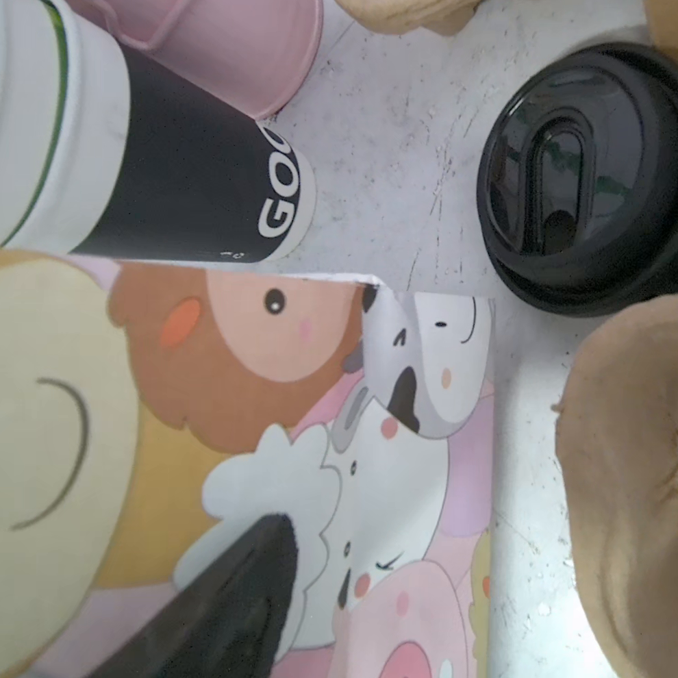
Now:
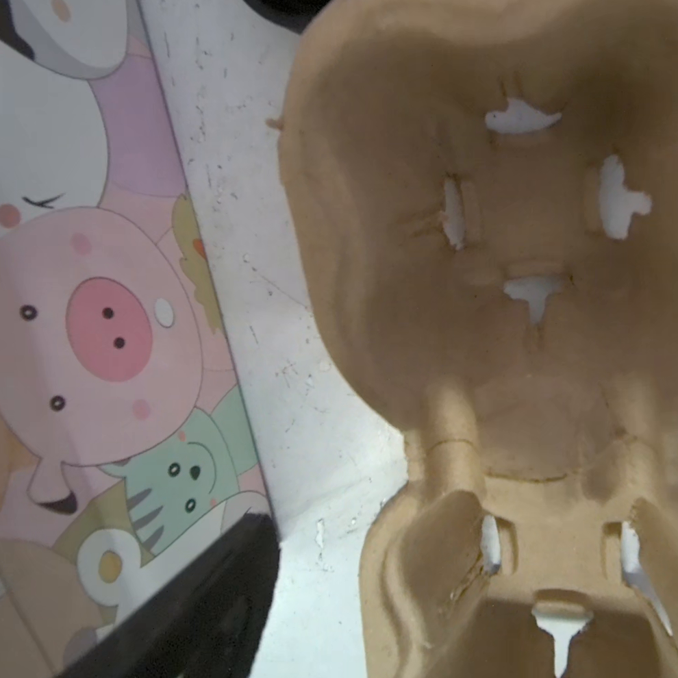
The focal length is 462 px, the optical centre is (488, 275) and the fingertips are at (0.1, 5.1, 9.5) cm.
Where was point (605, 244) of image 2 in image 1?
out of view
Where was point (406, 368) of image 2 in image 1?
[663, 647]
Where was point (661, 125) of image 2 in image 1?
out of view
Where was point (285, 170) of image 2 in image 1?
[561, 446]
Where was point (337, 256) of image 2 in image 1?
[605, 528]
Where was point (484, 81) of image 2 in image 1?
out of view
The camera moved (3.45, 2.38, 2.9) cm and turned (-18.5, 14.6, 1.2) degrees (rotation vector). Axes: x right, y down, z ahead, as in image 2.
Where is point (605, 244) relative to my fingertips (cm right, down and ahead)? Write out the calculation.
In image 1: out of view, so can't triangulate
Depth by eye ~ 13.3 cm
Right of the camera = (x - centre x) * depth / focal length = (605 - 488) * 13.3 / 462 = 3.4 cm
Down from the camera = (y - centre y) * depth / focal length = (244 - 275) * 13.3 / 462 = -0.9 cm
Offset = (right, down, depth) - fingertips = (3.4, -0.9, 13.3) - (0.1, 5.1, 9.5) = (3.3, -6.0, 3.8) cm
Would the fingertips close on that exact spot? no
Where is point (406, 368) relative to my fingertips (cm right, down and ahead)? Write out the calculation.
In image 1: (663, 647)
Lens distortion: small
With the camera's turn undone = (663, 647) rotated by (18.5, -14.6, -1.2) degrees = (524, 432)
Shift in x = 524 - 406 = 118 px
Pixels from centre = 524 - 488 = 36 px
Depth = (focal length * move right - pixels from centre * move ahead) / shift = (462 * 3.45 - 36 * 2.9) / 118 = (1593.9 - 104.4) / 118 = 1489.5 / 118 = 12.6 cm
Right of the camera = (x - centre x) * depth / focal length = (406 - 488) * 12.6 / 462 = -2.2 cm
Down from the camera = (y - centre y) * depth / focal length = (368 - 275) * 12.6 / 462 = 2.5 cm
Offset = (right, down, depth) - fingertips = (-2.2, 2.5, 12.6) - (0.1, 5.1, 9.5) = (-2.3, -2.6, 3.1) cm
Would the fingertips close on that exact spot? no
